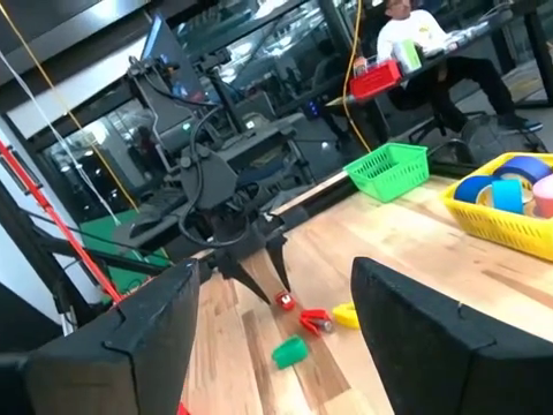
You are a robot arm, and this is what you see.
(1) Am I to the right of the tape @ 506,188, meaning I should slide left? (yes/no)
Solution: No.
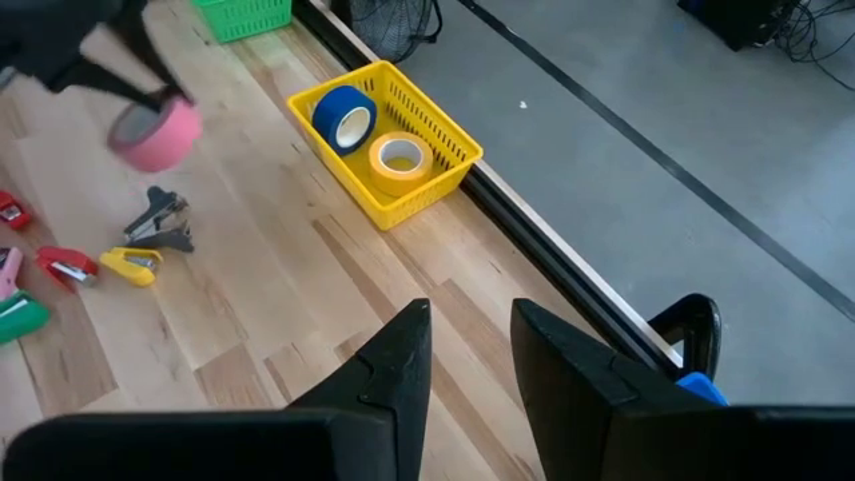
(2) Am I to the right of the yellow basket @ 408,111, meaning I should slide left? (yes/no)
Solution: Yes.
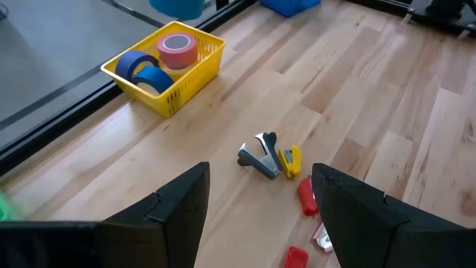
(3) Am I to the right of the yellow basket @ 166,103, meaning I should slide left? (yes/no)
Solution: Yes.
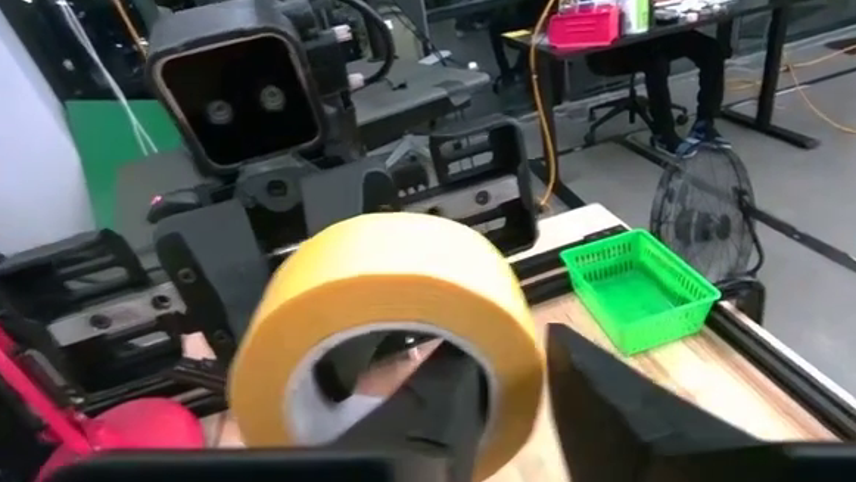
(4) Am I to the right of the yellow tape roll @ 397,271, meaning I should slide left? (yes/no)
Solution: Yes.
